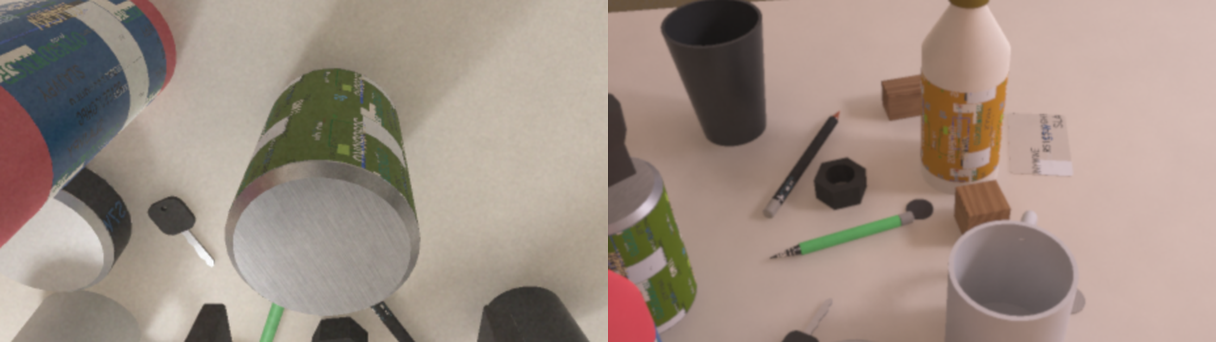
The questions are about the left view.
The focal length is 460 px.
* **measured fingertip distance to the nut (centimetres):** 19.1
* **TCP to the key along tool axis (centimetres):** 13.8
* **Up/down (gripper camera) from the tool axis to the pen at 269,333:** down
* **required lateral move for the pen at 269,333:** left
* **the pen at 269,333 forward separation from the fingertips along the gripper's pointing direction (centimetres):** 13.6
